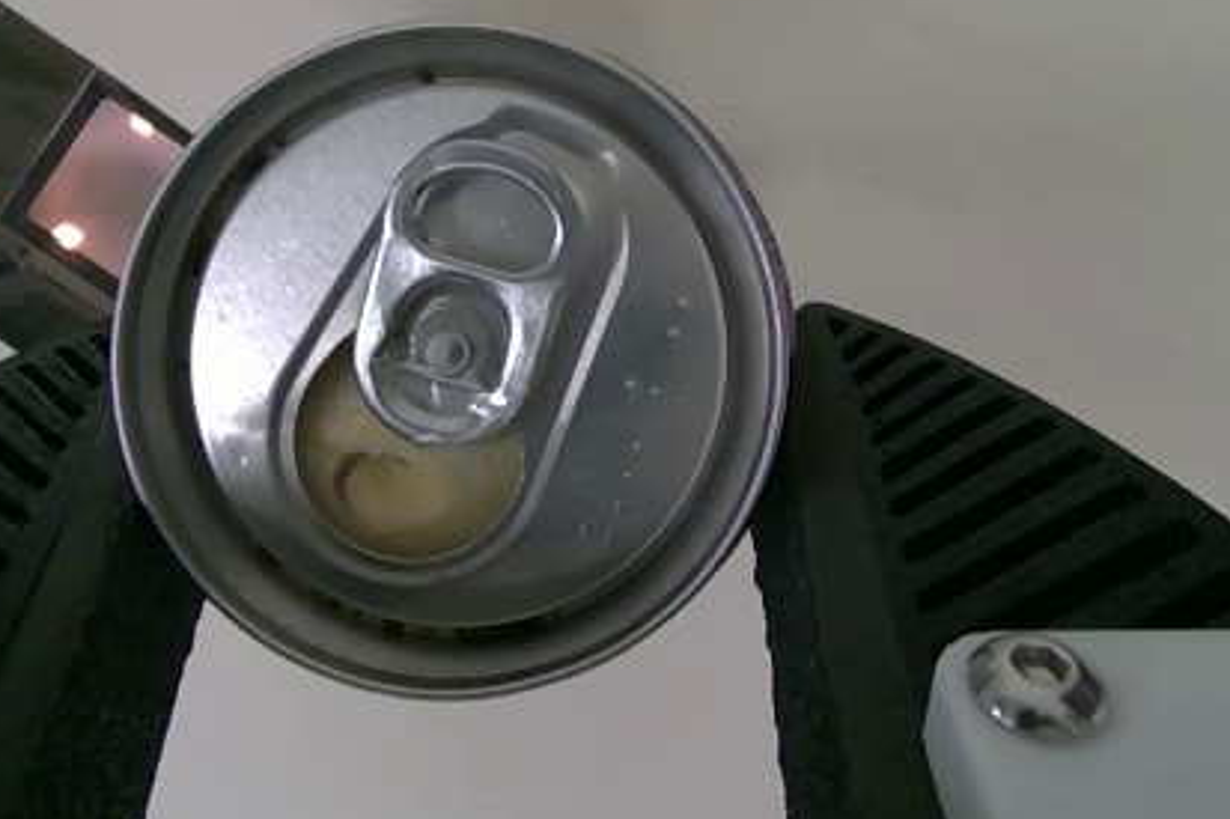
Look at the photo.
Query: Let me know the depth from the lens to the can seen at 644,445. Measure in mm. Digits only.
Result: 97
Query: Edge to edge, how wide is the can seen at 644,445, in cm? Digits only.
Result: 5.5
